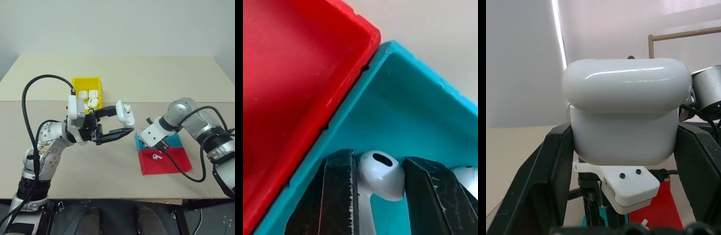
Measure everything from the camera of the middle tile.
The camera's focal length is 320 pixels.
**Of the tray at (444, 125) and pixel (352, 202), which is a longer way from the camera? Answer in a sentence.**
The tray at (444, 125) is more distant.

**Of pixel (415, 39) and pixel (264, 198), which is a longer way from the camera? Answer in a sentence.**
Pixel (415, 39) is more distant.

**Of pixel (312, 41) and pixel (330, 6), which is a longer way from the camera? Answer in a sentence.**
Pixel (312, 41) is more distant.

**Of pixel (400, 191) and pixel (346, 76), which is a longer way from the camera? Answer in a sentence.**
Pixel (400, 191) is more distant.

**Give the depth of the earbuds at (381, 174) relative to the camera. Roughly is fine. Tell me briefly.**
Estimated at 9 centimeters.

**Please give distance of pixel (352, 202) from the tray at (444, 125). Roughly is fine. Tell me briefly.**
About 5 centimeters apart.

